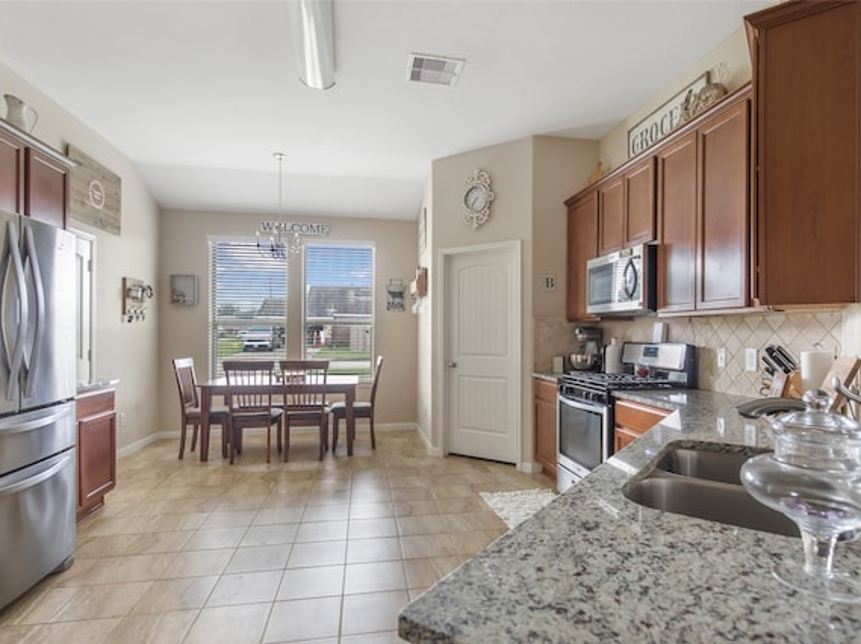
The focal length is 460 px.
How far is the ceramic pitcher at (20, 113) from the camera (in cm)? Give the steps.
Opposite edges: (3, 96), (37, 120)
Actual span ≈ 23.2 cm
Span in pixels = sqrt((37 - 3)^2 + (120 - 96)^2) = 42 px
Distance = focal length * actual span / span in pixels = 460 * 23.2 / 42 = 254.1 cm
